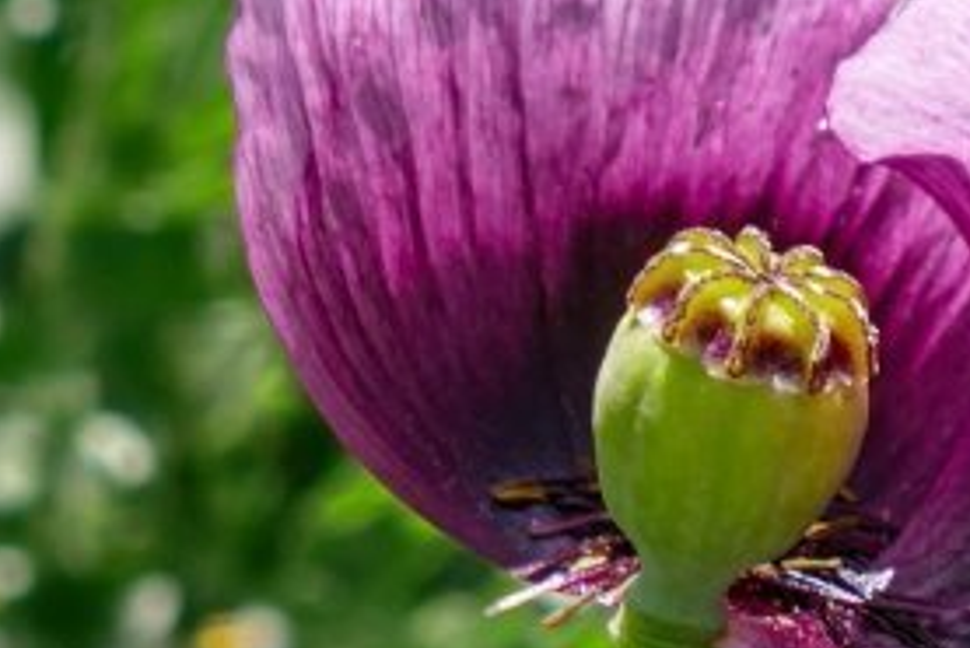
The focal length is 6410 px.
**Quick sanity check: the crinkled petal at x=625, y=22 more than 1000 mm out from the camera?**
No

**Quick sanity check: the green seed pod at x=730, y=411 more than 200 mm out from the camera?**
Yes

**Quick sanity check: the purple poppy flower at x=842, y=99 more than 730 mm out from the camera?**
No

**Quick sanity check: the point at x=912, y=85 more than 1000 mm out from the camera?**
No

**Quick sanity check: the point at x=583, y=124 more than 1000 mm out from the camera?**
No

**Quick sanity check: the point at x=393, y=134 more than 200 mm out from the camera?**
Yes

